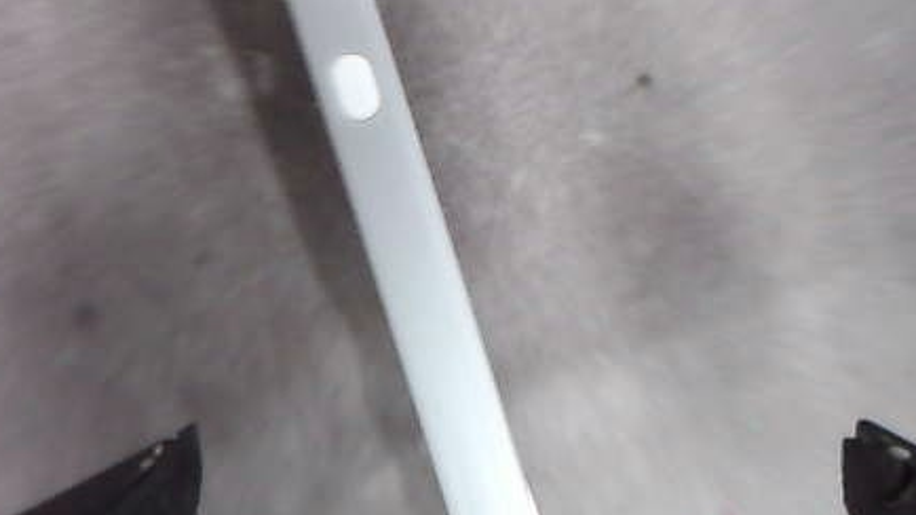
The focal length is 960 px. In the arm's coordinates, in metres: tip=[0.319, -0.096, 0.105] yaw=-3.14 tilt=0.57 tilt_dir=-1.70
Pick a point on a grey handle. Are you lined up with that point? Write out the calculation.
Grey handle: at (406, 285)
Going straight down, the gripper lands at: (496, 462)
Error right in the image ≈ -0.021 m
Error up in the image ≈ 0.040 m
Image right, in the arm's axes = (cos(yaw), sin(yaw)) = (cos(-3.14), sin(-3.14)) = (-1.000, -0.002)
Image up, in the arm's axes = (-sin(yaw), cos(yaw)) = (0.002, -1.000)
Move = error right × image right + error up × image up = -0.021 × (-1.000, -0.002) + 0.040 × (0.002, -1.000) = (0.021, -0.040) m
Goal = tip + move = (0.319, -0.096) + (0.021, -0.040) = (0.340, -0.136) m
Distance to move = √(0.021² + (-0.040)²) = 0.045 m
Lined up (within 0.02 m)? 0.045 ≥ 0.02, so no
